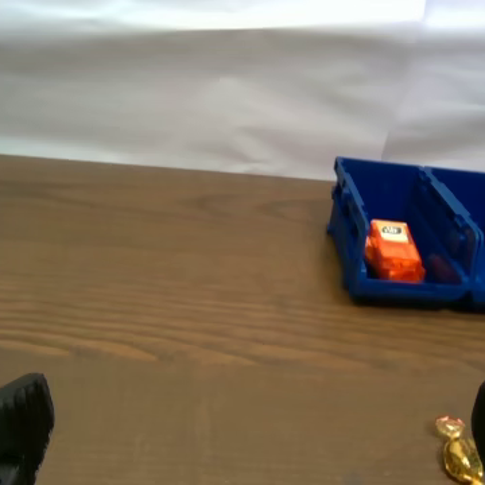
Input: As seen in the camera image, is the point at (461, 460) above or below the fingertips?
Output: Below.
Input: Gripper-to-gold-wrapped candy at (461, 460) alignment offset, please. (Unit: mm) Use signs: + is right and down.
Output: (119, 161)
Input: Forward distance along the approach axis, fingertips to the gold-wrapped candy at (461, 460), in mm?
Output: 114
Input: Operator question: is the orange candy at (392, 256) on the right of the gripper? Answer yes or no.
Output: Yes.
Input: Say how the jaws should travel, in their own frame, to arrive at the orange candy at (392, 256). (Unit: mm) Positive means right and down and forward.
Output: (106, 109, 279)
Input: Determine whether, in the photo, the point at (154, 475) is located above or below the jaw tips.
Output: Below.
